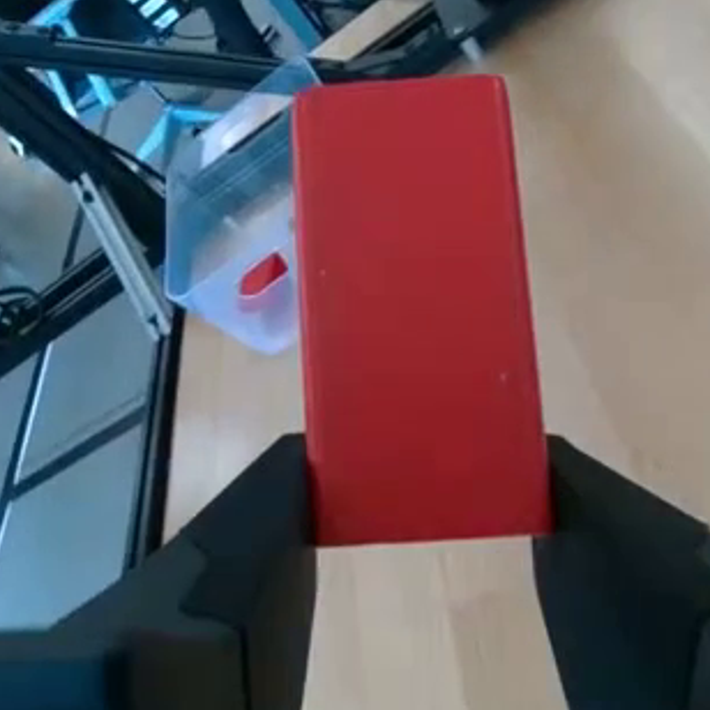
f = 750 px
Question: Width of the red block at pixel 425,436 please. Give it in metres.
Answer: 0.026

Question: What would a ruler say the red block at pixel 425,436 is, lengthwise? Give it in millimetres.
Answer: 56

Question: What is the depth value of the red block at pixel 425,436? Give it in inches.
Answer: 3.3

